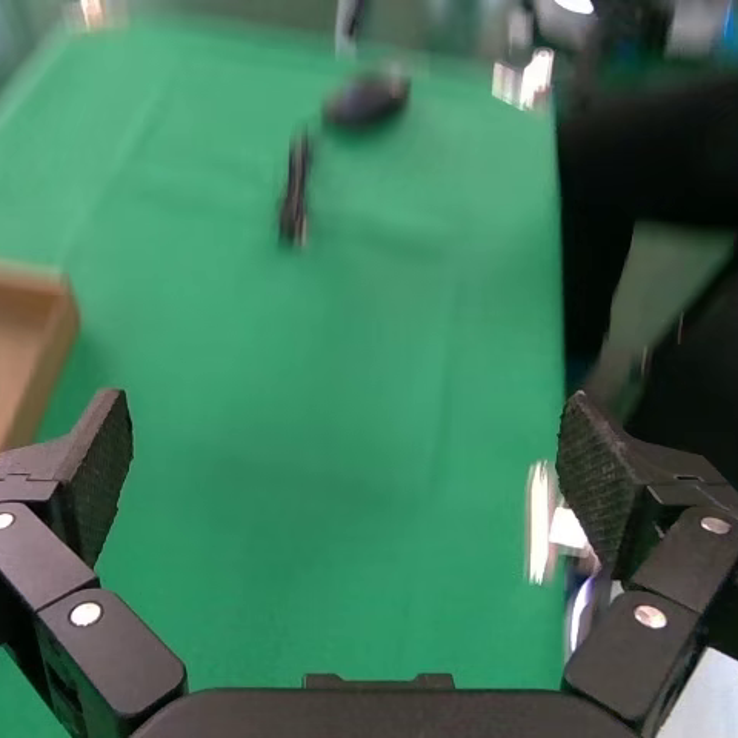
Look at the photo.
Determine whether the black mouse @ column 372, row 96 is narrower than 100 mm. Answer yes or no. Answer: Yes.
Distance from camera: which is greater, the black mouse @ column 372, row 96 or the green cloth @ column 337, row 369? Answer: The black mouse.
